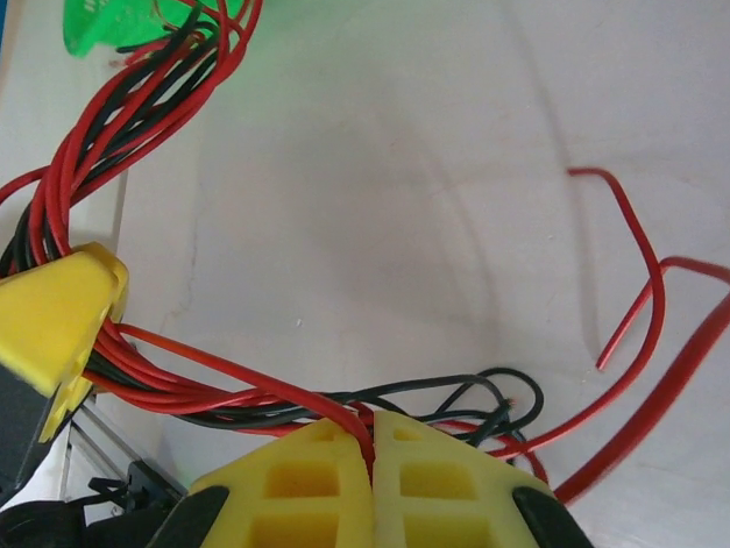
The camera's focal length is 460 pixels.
- What's the depth of point (231,158) in this frame? Tell me briefly.
- The range from the camera to point (231,158) is 39.3 cm.
- What's the depth of point (382,20) in this frame? Tell me briefly.
- The range from the camera to point (382,20) is 28.6 cm.
- What's the depth of point (482,265) in this frame? Tell me briefly.
- The range from the camera to point (482,265) is 22.2 cm.
- What's the depth of point (696,350) in this frame? Tell me briefly.
- The range from the camera to point (696,350) is 16.1 cm.
- What's the depth of point (701,69) in this frame? Tell me briefly.
- The range from the camera to point (701,69) is 16.9 cm.
- What's the depth of point (192,63) in this frame? Tell me briefly.
- The range from the camera to point (192,63) is 15.7 cm.
- Estimate, in the real 3D scene, the distance from point (231,158) to point (382,20). Tell me briefly.
- distance from point (231,158) to point (382,20) is roughly 17.6 cm
- Please give distance of point (696,350) from point (482,265). Tell me briefly.
- The segment joining point (696,350) and point (482,265) has a length of 9.2 cm.
